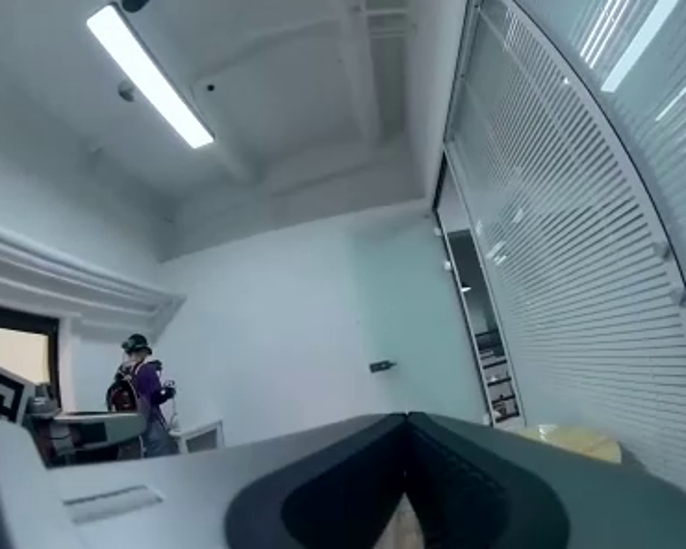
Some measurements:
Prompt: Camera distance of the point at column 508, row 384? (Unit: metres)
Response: 2.27 m.

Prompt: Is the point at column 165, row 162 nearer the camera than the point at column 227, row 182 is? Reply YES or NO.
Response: YES.

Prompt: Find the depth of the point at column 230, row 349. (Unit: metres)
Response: 2.75 m.

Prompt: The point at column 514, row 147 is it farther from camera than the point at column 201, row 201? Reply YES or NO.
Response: NO.

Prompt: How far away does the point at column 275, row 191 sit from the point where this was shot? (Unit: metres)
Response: 3.19 m.

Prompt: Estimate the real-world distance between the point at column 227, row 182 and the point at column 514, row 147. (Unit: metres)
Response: 3.33 m.

